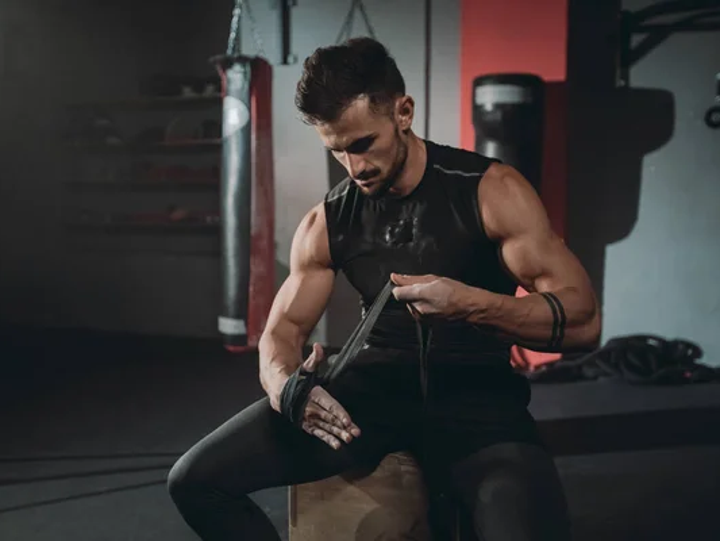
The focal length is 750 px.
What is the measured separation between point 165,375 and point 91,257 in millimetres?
1988

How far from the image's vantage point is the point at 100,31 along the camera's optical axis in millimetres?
5766

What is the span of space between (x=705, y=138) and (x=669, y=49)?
56 centimetres

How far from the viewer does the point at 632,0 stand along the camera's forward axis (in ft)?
14.5

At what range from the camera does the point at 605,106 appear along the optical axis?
4.52m

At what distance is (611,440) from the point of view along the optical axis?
125 inches

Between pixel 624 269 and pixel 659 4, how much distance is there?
1509 mm

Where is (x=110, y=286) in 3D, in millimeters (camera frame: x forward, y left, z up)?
(5856, 1945, -121)

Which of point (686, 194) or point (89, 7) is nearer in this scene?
point (686, 194)

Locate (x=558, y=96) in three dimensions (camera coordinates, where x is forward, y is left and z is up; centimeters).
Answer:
(418, -110, 96)

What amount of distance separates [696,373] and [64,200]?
4.73 meters

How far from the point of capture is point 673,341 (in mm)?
4401

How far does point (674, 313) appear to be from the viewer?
450 cm

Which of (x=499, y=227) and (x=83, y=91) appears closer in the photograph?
(x=499, y=227)

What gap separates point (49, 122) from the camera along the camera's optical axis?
19.6 feet

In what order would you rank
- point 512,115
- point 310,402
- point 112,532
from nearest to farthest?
point 310,402, point 112,532, point 512,115

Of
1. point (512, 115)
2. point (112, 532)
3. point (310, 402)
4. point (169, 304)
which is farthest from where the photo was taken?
point (169, 304)

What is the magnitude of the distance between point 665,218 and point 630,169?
1.16 feet

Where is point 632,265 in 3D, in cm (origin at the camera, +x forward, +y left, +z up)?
(454, -163, 3)

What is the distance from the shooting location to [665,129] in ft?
14.6

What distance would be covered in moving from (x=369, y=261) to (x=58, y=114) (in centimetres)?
506

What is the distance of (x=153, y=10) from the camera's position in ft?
18.3
